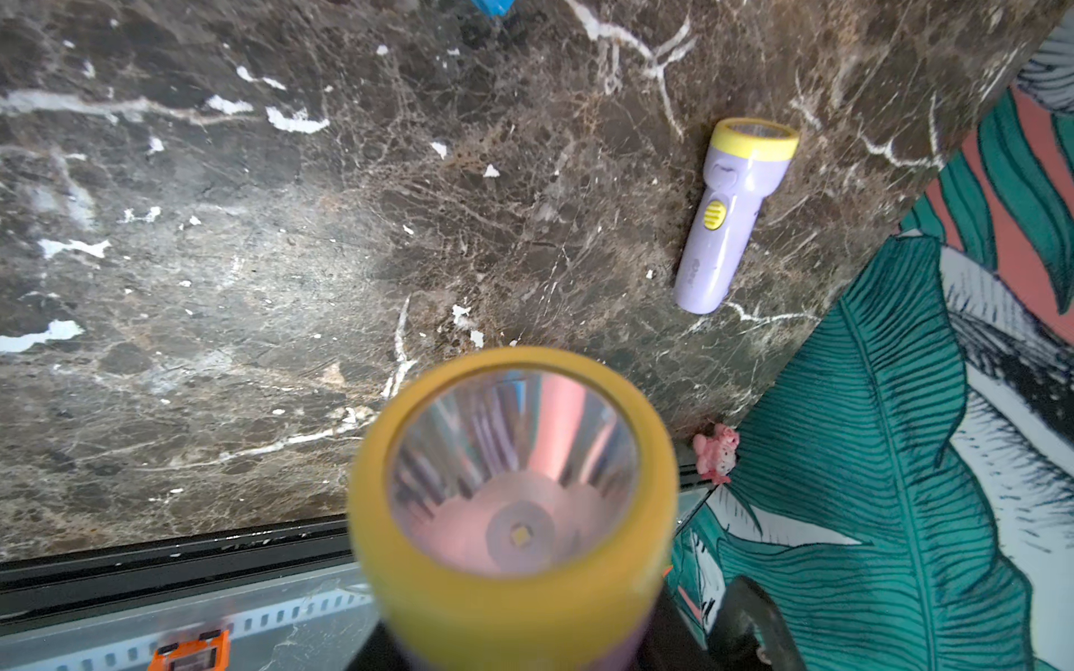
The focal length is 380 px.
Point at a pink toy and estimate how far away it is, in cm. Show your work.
Location: (714, 450)
Edge pixels: (694, 451), (735, 456)
Apparent size = √((735 − 694)² + (456 − 451)²) = 41 px
Physical size ≈ 5.1 cm
Depth = focal length × physical size ÷ apparent size = 380 × 5.1 ÷ 41 = 47.3 cm
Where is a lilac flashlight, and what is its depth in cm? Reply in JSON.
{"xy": [751, 145], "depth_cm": 20.9}
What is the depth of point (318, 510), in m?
0.27
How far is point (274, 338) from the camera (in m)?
0.19
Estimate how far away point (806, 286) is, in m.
0.40
